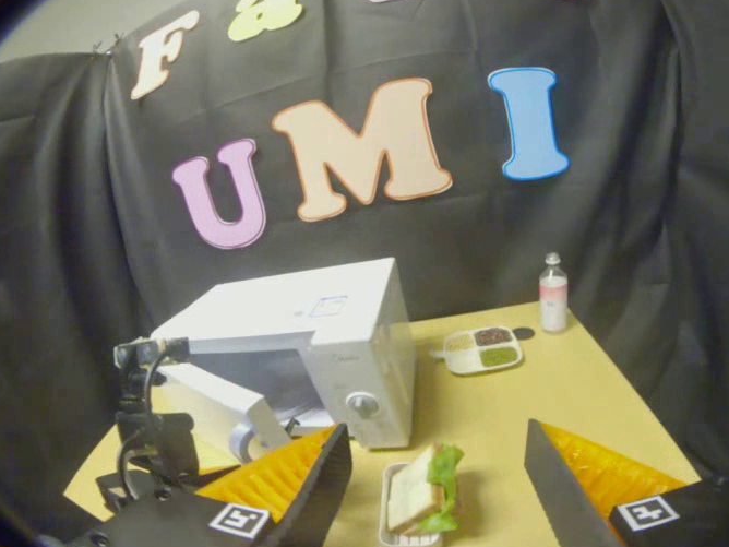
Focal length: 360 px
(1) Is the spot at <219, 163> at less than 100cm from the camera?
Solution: Yep
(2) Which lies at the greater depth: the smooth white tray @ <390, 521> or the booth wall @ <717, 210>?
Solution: booth wall
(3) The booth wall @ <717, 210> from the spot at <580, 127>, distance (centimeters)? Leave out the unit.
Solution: 38.2
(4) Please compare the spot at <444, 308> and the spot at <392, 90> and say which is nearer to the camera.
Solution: spot at <392, 90>
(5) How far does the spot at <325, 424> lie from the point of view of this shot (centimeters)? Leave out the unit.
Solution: 52.4
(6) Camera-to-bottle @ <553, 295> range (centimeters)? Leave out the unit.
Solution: 60.8
